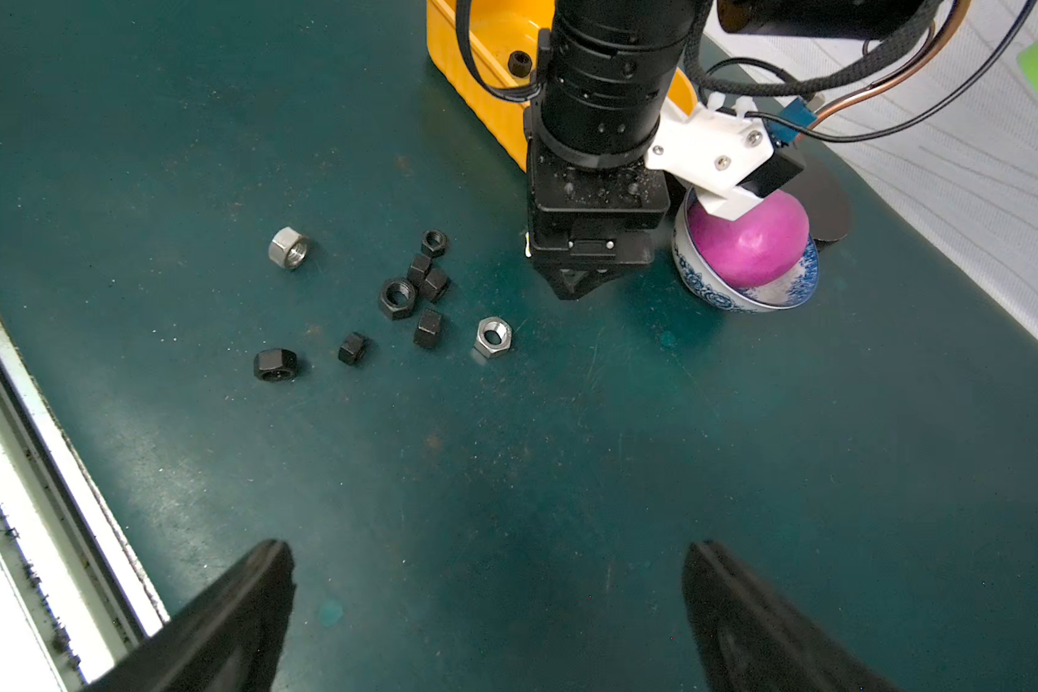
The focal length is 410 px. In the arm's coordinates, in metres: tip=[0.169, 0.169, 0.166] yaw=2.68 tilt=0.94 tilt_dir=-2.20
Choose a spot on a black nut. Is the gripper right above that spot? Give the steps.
Black nut: at (276, 363)
Where the gripper would land: (417, 557)
Offset right in the image ≈ -0.092 m
Offset up in the image ≈ 0.095 m
Image right, in the arm's axes = (cos(yaw), sin(yaw)) = (cos(2.68), sin(2.68)) = (-0.895, 0.445)
Image up, in the arm's axes = (-sin(yaw), cos(yaw)) = (-0.445, -0.895)
Move = offset right × image right + offset up × image up = -0.092 × (-0.895, 0.445) + 0.095 × (-0.445, -0.895) = (0.040, -0.126) m
Target = tip + move = (0.169, 0.169) + (0.040, -0.126) = (0.209, 0.043) m
Length of the move = √(0.040² + (-0.126)²) = 0.132 m
Lined up (within 0.02 m)? 0.132 ≥ 0.02, so no
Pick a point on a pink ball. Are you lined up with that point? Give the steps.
Pink ball: at (751, 249)
Where the gripper would land: (417, 557)
Offset right in the image ≈ 0.215 m
Offset up in the image ≈ 0.185 m
Image right, in the arm's axes = (cos(yaw), sin(yaw)) = (cos(2.68), sin(2.68)) = (-0.895, 0.445)
Image up, in the arm's axes = (-sin(yaw), cos(yaw)) = (-0.445, -0.895)
Move = offset right × image right + offset up × image up = 0.215 × (-0.895, 0.445) + 0.185 × (-0.445, -0.895) = (-0.275, -0.070) m
Target = tip + move = (0.169, 0.169) + (-0.275, -0.070) = (-0.106, 0.099) m
Length of the move = √((-0.275)² + (-0.070)²) = 0.284 m
Lined up (within 0.02 m)? 0.284 ≥ 0.02, so no
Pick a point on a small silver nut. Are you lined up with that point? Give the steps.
Small silver nut: at (289, 244)
Where the gripper would land: (417, 557)
Offset right in the image ≈ -0.100 m
Offset up in the image ≈ 0.171 m
Image right, in the arm's axes = (cos(yaw), sin(yaw)) = (cos(2.68), sin(2.68)) = (-0.895, 0.445)
Image up, in the arm's axes = (-sin(yaw), cos(yaw)) = (-0.445, -0.895)
Move = offset right × image right + offset up × image up = -0.100 × (-0.895, 0.445) + 0.171 × (-0.445, -0.895) = (0.013, -0.198) m
Target = tip + move = (0.169, 0.169) + (0.013, -0.198) = (0.182, -0.029) m
Length of the move = √(0.013² + (-0.198)²) = 0.198 m
Lined up (within 0.02 m)? 0.198 ≥ 0.02, so no
